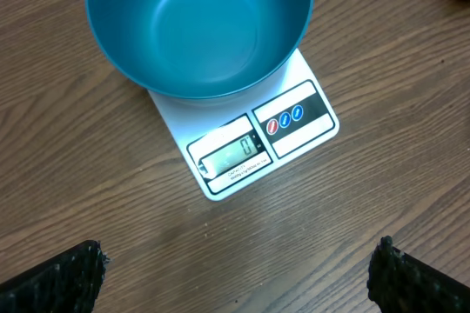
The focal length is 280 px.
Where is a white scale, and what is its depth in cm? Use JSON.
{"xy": [245, 131], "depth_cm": 27.5}
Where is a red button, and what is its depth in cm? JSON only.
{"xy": [271, 124], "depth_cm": 27.7}
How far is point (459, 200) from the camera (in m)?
0.290
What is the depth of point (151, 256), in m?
0.280
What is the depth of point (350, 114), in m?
0.299
